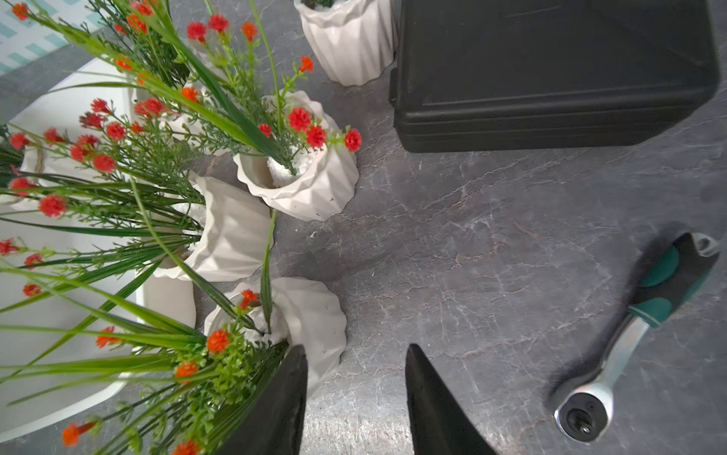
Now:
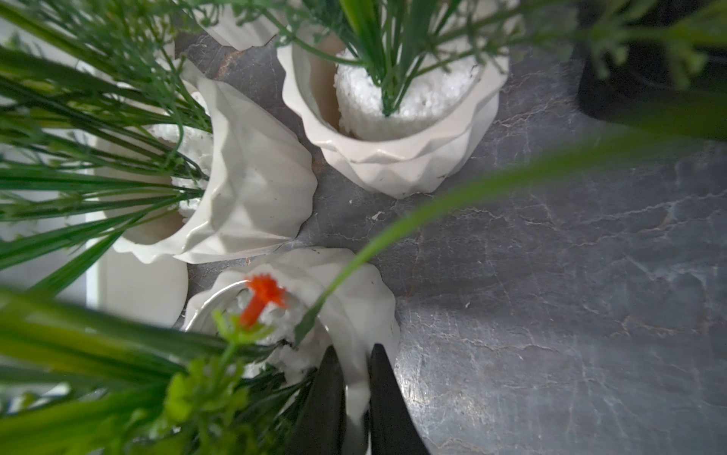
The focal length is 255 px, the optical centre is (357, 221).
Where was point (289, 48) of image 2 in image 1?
[237, 155]
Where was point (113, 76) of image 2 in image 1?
[158, 184]
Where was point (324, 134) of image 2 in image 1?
[258, 189]
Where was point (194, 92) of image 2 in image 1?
[194, 185]
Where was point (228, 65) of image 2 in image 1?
[212, 165]
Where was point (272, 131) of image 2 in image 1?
[238, 197]
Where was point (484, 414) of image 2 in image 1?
[395, 341]
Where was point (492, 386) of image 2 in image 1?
[396, 321]
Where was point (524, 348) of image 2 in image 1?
[409, 291]
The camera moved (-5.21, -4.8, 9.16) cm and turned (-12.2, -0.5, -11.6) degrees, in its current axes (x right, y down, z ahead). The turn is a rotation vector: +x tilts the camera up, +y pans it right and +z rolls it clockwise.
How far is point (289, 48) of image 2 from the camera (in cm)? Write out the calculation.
In image 1: (237, 155)
Lens distortion: small, but non-square pixels can throw off triangulation
Depth by eye ≈ 9.7 cm
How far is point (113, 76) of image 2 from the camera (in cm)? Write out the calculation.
In image 1: (158, 184)
Lens distortion: small, but non-square pixels can throw off triangulation
Depth by eye ≈ 7.8 cm
